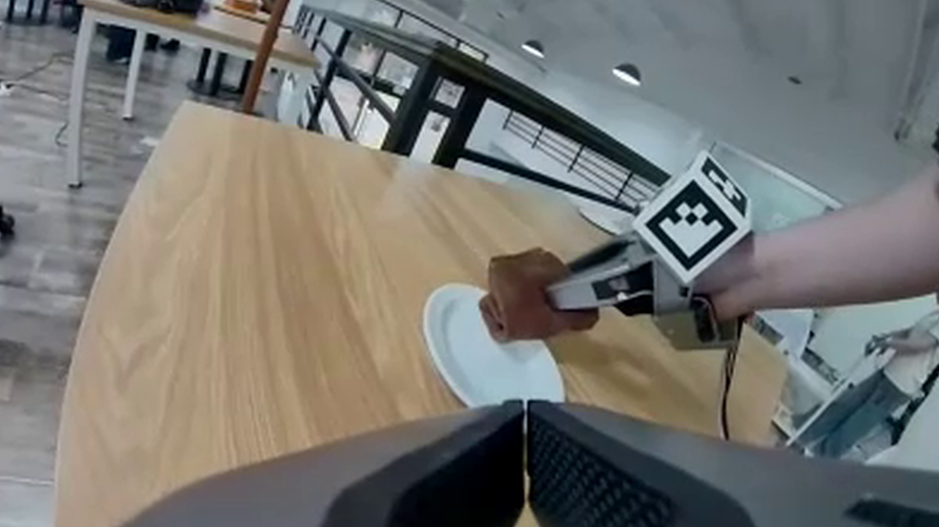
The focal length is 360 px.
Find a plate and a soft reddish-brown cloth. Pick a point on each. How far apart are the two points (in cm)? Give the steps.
Plate: pixel (482, 372), depth ≈ 28.7 cm
Soft reddish-brown cloth: pixel (513, 307), depth ≈ 33.2 cm
Difference across the image ≈ 5.2 cm
Depth difference = 33.2 - 28.7 = 4.5 cm
Total distance = √(difference across the image² + depth difference²) = √(5.2² + 4.5²) = 6.9 cm
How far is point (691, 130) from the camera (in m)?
5.311
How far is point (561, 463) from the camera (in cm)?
8.4
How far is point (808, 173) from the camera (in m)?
4.107
